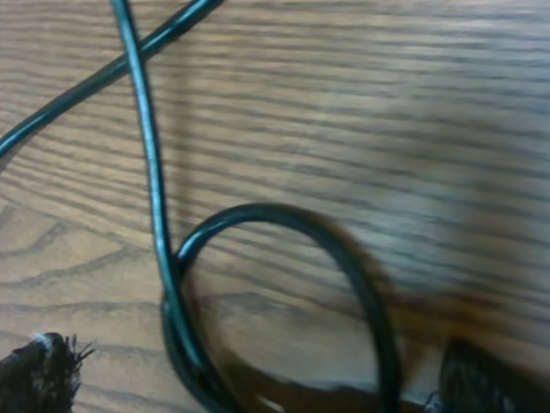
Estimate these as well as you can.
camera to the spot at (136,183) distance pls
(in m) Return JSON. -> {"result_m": 0.141}
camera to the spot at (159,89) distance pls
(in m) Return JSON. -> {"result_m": 0.139}
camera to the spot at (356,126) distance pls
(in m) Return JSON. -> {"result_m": 0.112}
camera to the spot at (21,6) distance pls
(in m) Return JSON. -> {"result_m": 0.170}
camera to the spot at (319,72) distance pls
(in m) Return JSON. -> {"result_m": 0.116}
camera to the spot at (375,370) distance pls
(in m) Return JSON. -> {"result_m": 0.107}
